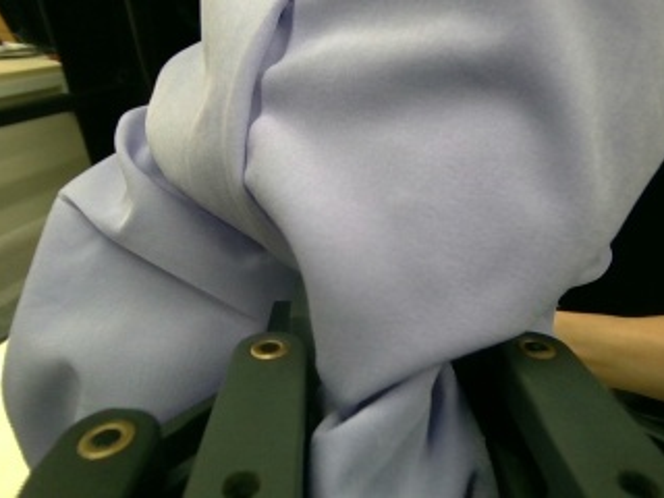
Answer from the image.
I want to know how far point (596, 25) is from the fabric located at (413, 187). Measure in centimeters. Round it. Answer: ~3 centimeters.
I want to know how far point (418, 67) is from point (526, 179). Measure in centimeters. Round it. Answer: ~2 centimeters.
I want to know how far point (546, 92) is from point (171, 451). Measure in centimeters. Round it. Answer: ~7 centimeters.
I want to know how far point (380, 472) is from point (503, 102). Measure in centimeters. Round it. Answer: ~6 centimeters.
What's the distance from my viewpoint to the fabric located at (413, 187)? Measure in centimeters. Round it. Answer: ~6 centimeters.
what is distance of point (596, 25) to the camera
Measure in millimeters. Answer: ~62 millimeters.
